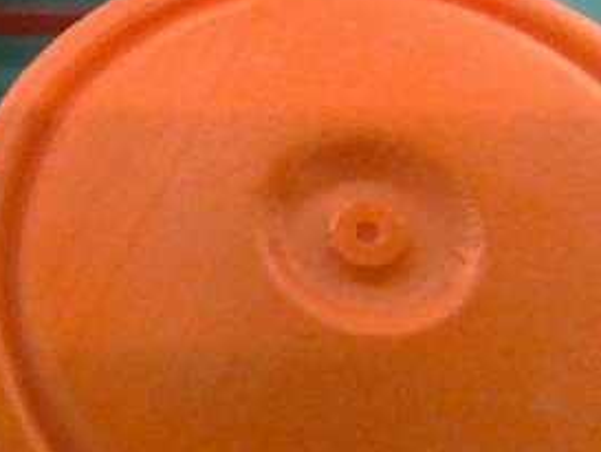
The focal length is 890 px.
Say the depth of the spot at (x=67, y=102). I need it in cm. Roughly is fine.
6 centimetres from the camera.

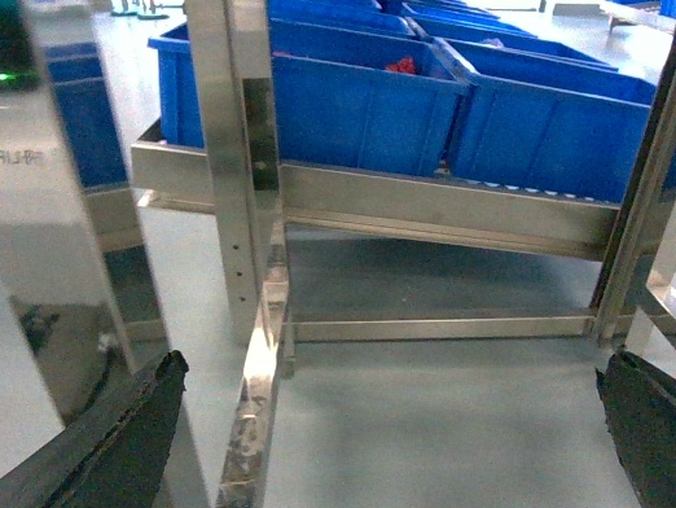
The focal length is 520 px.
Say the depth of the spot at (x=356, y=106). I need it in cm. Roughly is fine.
80 centimetres from the camera.

